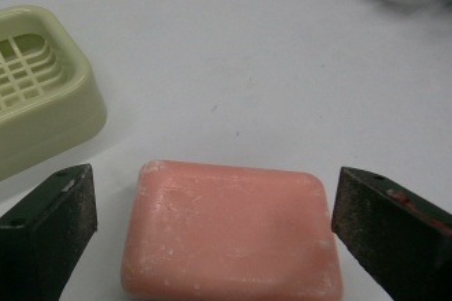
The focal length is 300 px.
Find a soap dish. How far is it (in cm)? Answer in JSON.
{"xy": [2, 127], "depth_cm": 12.6}
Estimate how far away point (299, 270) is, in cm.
9.9
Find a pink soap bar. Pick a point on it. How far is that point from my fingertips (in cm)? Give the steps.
Where the fingertips would meet: at (211, 181), depth ≈ 11.2 cm
Pink soap bar: at (230, 246), depth ≈ 10.2 cm
Forward = object depth − fingertip depth = 10.2 − 11.2 = -1.0 cm
Right of the fingertips ≈ 0.6 cm
Down from the fingertips ≈ 2.2 cm
Distance = √(forward² + right² + down²) = √((-1.0)² + 0.6² + 2.2²) = 2.5 cm
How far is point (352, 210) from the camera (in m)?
0.083
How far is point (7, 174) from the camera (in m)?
0.143
